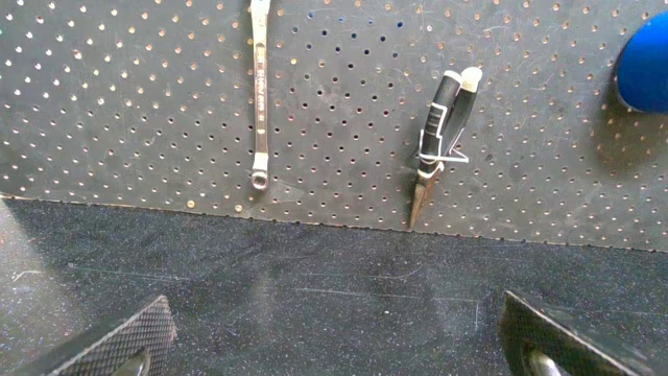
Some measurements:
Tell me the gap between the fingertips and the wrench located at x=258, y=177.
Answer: approx. 27.5cm
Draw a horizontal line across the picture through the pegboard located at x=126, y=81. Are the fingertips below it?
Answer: yes
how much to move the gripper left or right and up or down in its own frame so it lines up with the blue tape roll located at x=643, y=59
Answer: right by 25.3cm / up by 4.8cm
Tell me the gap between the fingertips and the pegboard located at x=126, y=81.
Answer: approx. 32.0cm
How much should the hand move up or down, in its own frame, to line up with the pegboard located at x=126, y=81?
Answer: up by 2.5cm
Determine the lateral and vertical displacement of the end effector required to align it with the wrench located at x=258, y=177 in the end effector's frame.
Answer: left by 8.1cm / down by 7.2cm
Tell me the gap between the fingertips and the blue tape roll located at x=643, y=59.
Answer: approx. 34.6cm
